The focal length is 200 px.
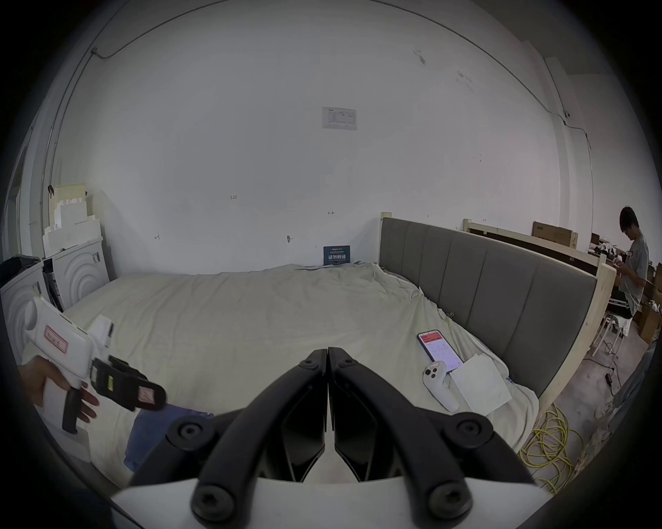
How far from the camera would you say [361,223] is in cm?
125.7

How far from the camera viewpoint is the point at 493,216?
56.97 inches

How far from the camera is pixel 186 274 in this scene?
1.133 meters

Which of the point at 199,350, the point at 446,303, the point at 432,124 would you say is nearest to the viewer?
the point at 199,350

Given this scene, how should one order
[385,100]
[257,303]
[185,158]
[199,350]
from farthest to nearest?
[385,100] → [185,158] → [257,303] → [199,350]

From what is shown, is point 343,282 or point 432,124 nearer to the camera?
point 343,282

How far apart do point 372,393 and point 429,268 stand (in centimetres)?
73.8

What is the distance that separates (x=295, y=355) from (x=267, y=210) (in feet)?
3.019

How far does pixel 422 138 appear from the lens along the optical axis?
1.142 metres

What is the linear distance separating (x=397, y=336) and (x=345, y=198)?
92.2cm

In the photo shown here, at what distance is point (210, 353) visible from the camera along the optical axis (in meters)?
0.448

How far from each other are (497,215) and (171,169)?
9.106ft

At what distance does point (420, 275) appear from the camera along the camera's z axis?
762 mm

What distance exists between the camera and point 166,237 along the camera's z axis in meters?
1.037

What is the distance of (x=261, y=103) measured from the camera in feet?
2.984

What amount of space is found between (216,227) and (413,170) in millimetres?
1384

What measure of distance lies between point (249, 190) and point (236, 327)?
2.785 ft

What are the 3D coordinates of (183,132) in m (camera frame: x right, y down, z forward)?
(-0.987, -0.885, 0.853)

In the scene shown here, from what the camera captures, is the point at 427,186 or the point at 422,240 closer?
the point at 422,240

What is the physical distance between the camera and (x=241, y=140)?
967mm

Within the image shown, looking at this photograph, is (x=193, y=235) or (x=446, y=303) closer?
(x=446, y=303)

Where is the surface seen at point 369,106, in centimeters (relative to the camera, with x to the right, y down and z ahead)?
(25.4, -107.0, 102.4)

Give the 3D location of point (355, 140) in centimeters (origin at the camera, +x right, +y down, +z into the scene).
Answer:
(15.3, -80.1, 108.9)
